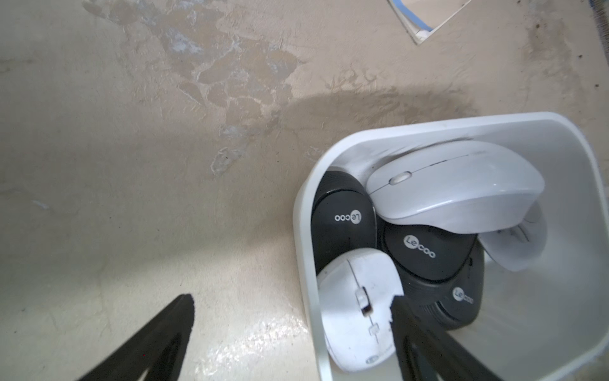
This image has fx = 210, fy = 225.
Input: Tell me how far the end effector's fingertips are from the white mouse at pixel (464,187).
Output: 124mm
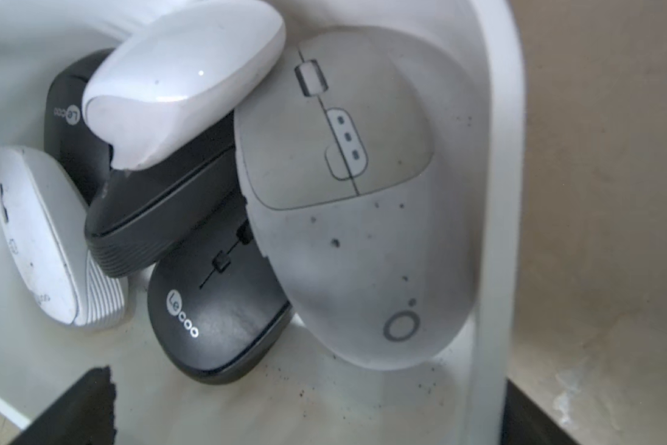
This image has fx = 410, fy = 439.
Input: Tell me how far the end effector's fingertips are from the white mouse at pixel (41,206).
Output: 140mm
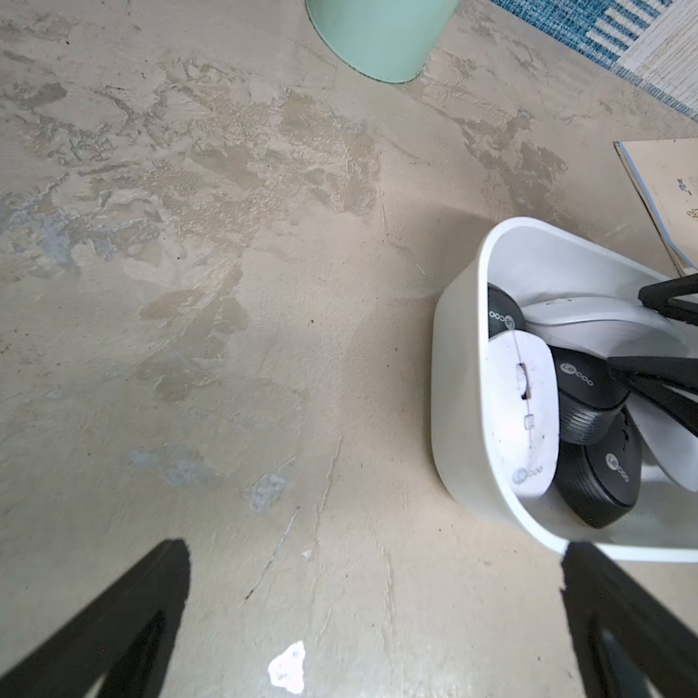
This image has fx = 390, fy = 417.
Input: Tell me how far the end effector's fingertips are from the mint-green pen cup.
Output: 307mm
